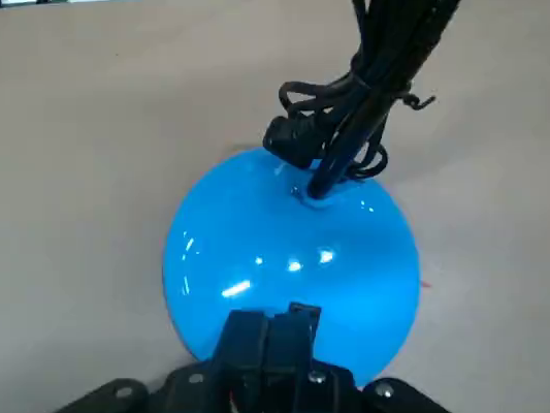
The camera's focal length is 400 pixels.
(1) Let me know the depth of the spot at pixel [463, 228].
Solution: 24.8 centimetres
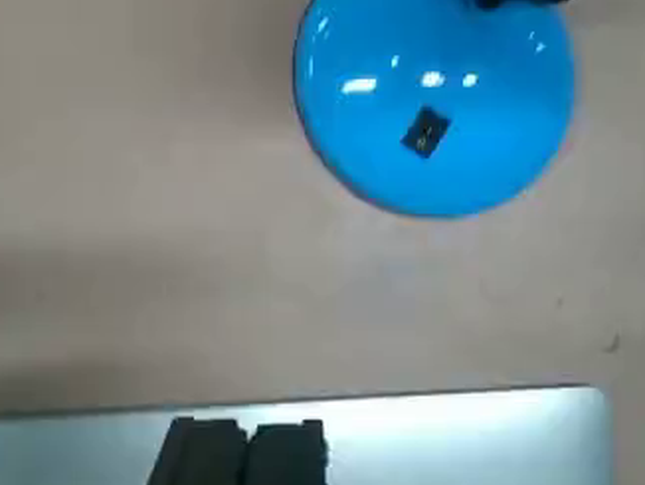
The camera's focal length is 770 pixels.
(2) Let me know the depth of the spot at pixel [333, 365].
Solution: 36.6 centimetres
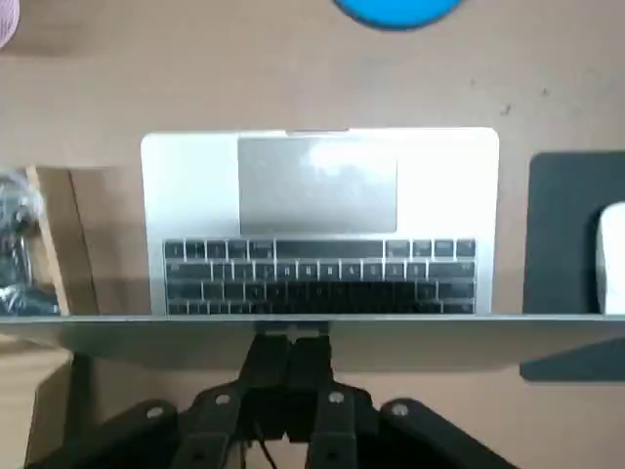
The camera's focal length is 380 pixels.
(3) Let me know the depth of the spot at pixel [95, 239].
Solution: 34.4 centimetres
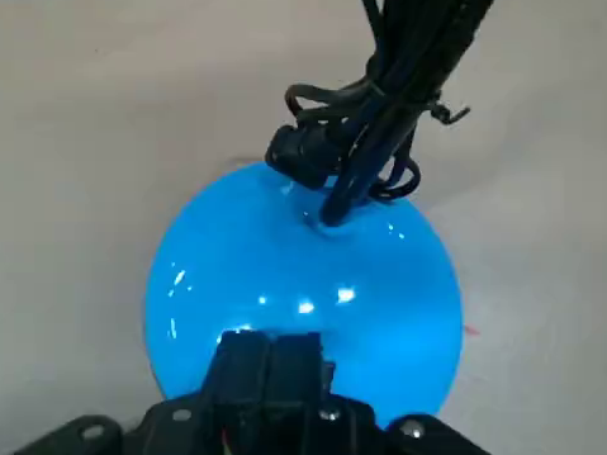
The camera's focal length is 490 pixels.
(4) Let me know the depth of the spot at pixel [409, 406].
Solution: 20.5 centimetres
